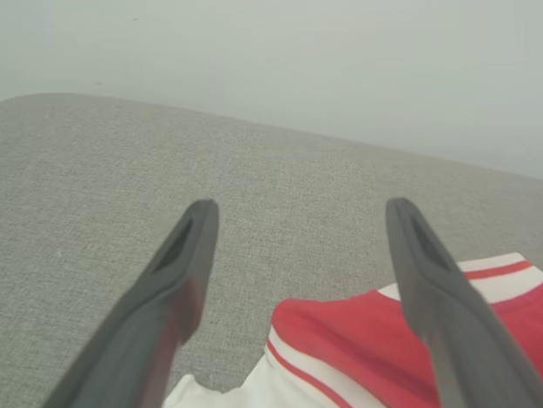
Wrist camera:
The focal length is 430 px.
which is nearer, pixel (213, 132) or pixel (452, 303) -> pixel (452, 303)
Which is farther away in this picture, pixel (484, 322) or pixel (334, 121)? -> pixel (334, 121)
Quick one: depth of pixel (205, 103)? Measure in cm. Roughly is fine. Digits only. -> 66
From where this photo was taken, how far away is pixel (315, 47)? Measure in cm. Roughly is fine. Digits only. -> 58
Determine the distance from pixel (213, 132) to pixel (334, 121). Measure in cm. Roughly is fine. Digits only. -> 25
